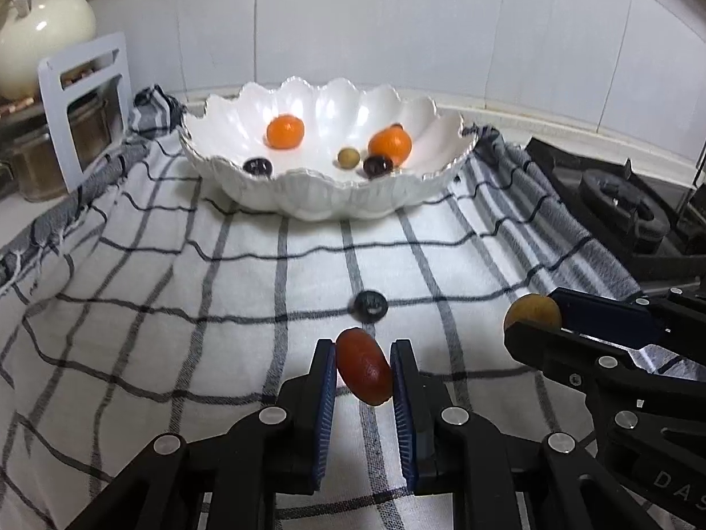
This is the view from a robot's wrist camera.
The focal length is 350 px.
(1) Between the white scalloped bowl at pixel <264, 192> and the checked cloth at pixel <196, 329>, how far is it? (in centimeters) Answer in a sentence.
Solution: The vector from the checked cloth at pixel <196, 329> to the white scalloped bowl at pixel <264, 192> has a length of 10.4 cm.
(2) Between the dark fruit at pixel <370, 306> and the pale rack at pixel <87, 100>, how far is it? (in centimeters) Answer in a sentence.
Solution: The vector from the pale rack at pixel <87, 100> to the dark fruit at pixel <370, 306> has a length of 40.1 cm.
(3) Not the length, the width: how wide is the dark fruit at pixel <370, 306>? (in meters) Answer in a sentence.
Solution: A gripper closing on the dark fruit at pixel <370, 306> needs an opening of about 0.022 m.
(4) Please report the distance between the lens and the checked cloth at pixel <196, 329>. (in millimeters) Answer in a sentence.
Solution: In this image, the depth of the checked cloth at pixel <196, 329> is roughly 200 mm.
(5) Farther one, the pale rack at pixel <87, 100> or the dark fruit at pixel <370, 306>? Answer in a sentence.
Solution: For the pale rack at pixel <87, 100> versus the dark fruit at pixel <370, 306>, the deeper object is the pale rack.
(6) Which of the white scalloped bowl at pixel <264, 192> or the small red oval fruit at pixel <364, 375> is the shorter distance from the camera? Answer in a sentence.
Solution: Of the white scalloped bowl at pixel <264, 192> and the small red oval fruit at pixel <364, 375>, the one in front from the camera's view is the small red oval fruit.
